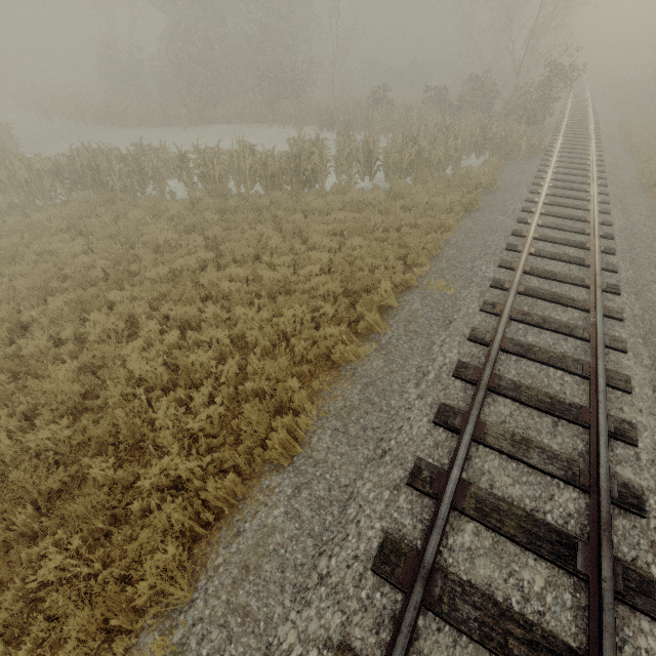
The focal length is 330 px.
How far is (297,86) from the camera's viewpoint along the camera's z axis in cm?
2912

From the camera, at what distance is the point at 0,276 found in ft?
27.6

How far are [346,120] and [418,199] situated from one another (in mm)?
15487

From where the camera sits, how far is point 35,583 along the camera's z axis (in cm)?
355

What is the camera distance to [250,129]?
26.7m

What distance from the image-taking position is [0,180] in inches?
544

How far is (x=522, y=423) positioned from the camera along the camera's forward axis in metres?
4.77

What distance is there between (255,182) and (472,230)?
9738 mm

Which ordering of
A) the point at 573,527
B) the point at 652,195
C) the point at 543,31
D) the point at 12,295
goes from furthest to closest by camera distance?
the point at 543,31, the point at 652,195, the point at 12,295, the point at 573,527

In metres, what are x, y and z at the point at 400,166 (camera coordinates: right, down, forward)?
(3.21, -7.17, 14.56)

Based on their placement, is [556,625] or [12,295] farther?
[12,295]

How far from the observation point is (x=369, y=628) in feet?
10.2

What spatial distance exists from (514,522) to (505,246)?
7.38m

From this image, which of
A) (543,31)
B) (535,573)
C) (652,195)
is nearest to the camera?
(535,573)

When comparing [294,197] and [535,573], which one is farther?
[294,197]

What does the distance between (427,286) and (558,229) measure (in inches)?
201

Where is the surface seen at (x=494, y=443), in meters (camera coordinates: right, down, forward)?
(2.27, 1.57, 4.48)

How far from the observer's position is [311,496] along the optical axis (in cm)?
418

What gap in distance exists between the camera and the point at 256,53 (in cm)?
2784

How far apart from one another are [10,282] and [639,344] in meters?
14.5

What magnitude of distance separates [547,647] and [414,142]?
17.2 meters

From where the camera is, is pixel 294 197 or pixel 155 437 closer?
pixel 155 437
